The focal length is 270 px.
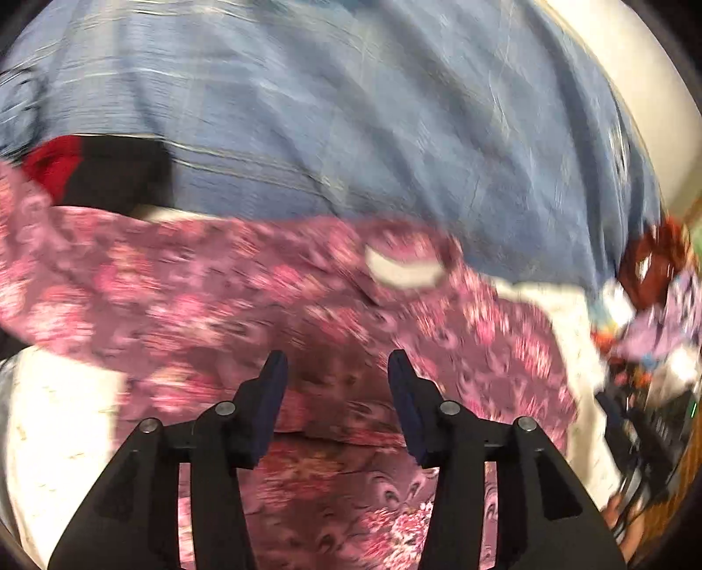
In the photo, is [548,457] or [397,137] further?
[397,137]

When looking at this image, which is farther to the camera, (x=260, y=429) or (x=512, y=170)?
(x=512, y=170)

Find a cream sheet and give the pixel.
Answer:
[57, 421]

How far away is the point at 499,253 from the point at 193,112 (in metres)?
0.34

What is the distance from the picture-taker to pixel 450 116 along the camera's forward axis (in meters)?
0.19

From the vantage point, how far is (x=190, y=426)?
71 mm

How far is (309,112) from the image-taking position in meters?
0.18

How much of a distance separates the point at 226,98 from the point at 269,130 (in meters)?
0.05

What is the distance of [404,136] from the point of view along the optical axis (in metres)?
0.20

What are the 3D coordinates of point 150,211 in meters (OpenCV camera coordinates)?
(-0.181, -0.075, 0.198)

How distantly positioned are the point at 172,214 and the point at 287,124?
13.3 cm

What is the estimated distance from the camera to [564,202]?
0.782ft

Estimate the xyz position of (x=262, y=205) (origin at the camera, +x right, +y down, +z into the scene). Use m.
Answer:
(-0.072, -0.075, 0.223)

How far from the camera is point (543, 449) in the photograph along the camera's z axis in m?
0.06

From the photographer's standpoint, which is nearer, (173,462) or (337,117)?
(173,462)

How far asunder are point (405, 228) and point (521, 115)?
180 millimetres

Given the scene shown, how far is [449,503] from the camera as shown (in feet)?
0.15

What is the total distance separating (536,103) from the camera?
0.580ft
